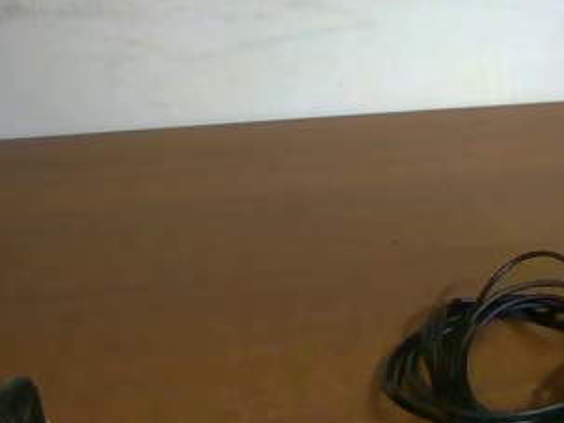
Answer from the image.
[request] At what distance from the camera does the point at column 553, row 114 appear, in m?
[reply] I'd estimate 0.617 meters.
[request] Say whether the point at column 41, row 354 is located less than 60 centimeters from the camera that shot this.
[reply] yep
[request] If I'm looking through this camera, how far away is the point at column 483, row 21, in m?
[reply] Estimated at 0.599 meters.
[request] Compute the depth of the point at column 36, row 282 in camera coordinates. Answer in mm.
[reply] Somewhere near 415 millimeters.
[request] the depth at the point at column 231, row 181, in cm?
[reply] 52.0 centimeters or so.
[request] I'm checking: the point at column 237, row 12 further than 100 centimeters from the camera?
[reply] nope
